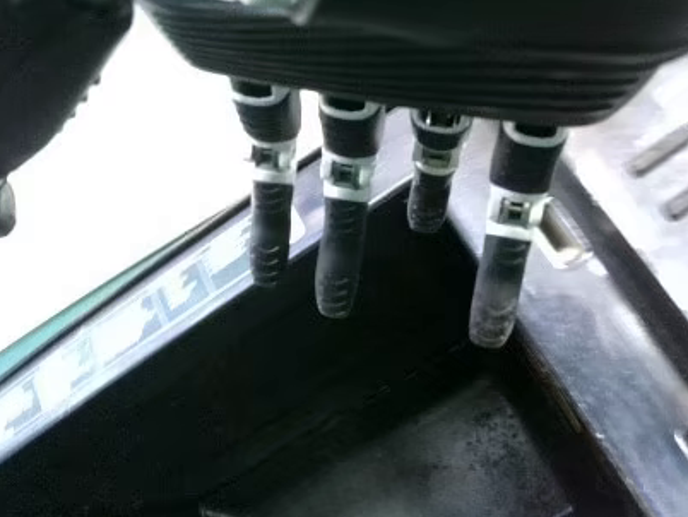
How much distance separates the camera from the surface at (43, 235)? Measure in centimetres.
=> 83.7 centimetres.
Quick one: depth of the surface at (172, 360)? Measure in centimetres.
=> 26.0 centimetres.
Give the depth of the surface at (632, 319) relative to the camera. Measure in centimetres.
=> 19.5 centimetres.
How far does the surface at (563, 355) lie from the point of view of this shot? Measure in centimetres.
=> 20.3 centimetres.
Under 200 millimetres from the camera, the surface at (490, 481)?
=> No.
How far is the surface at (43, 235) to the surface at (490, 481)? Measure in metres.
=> 0.686 metres.
